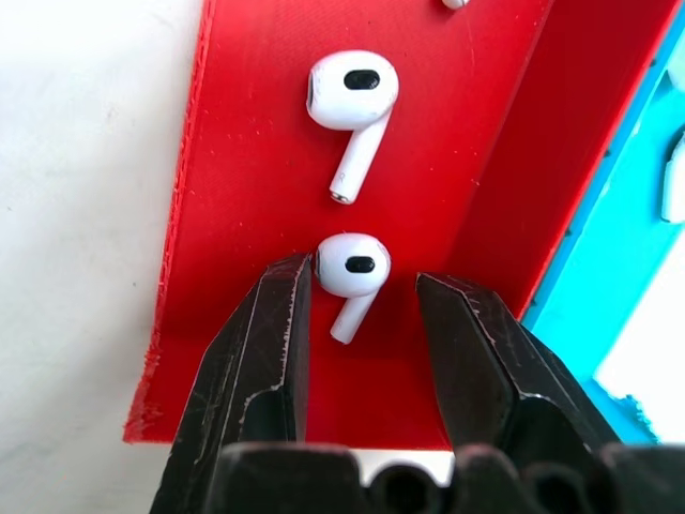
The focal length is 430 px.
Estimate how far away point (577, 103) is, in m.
0.081
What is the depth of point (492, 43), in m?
0.091
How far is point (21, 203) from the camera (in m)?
0.086
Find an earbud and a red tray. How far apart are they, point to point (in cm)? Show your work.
Earbud: at (355, 82), depth ≈ 7.8 cm
Red tray: at (258, 163), depth ≈ 9.1 cm
Difference in the image plane ≈ 2.4 cm
Depth difference = 9.1 - 7.8 = 1.3 cm
Distance = √(difference in the image plane² + depth difference²) = √(2.4² + 1.3²) = 2.7 cm
